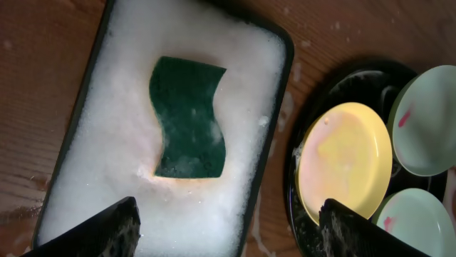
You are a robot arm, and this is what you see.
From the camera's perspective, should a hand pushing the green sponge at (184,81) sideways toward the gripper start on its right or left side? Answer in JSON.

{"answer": "left"}

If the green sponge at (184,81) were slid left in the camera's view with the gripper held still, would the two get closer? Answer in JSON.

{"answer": "no"}

